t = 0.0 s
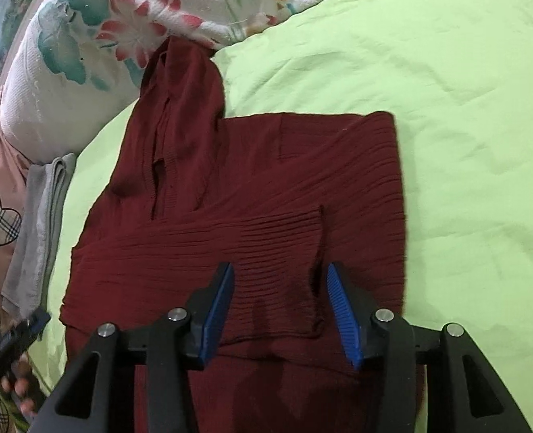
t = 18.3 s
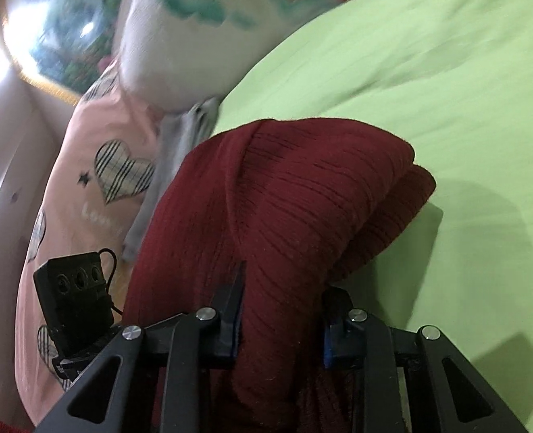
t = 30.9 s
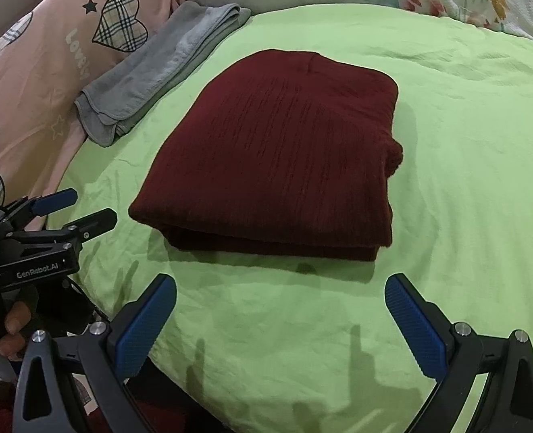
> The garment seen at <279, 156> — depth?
Somewhere near 17.5 cm.
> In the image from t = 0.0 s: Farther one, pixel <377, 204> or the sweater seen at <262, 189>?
It's the sweater seen at <262, 189>.
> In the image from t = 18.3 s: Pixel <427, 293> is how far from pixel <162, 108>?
Around 81.9 cm.
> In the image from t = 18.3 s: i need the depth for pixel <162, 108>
I'd estimate 69.1 cm.
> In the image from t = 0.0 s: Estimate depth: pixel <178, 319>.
Depth: 7.6 cm.
